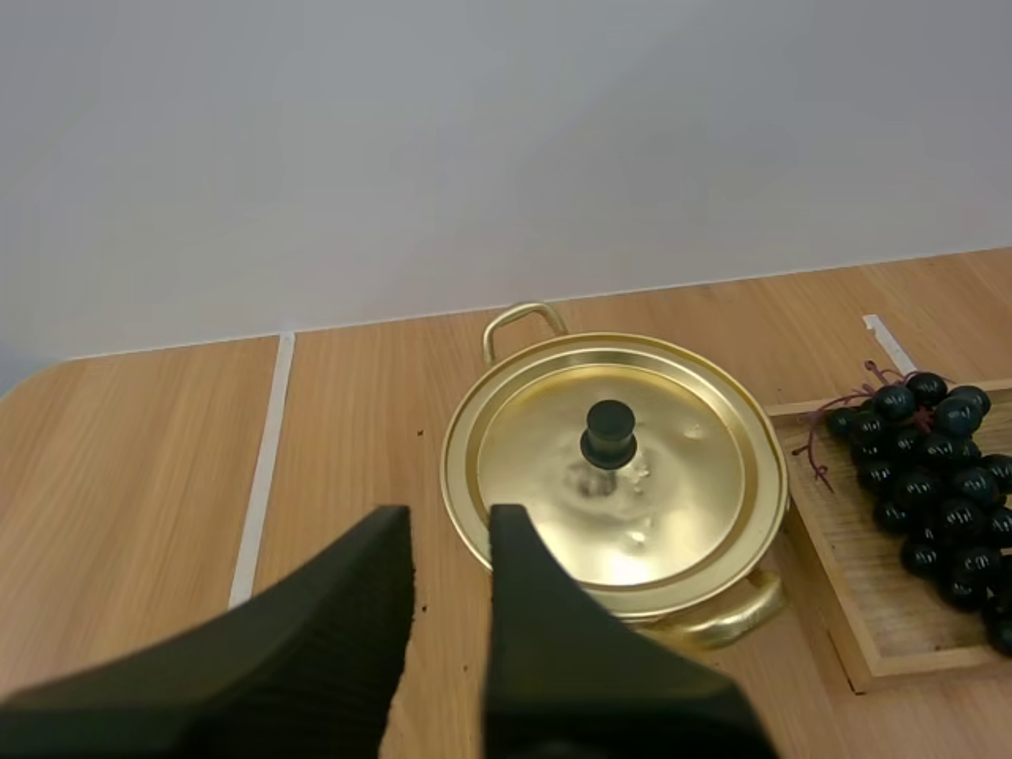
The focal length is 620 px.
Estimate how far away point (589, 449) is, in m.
0.305
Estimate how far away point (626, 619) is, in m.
0.251
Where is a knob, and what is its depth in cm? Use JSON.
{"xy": [609, 432], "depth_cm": 28.9}
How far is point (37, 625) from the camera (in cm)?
34.7
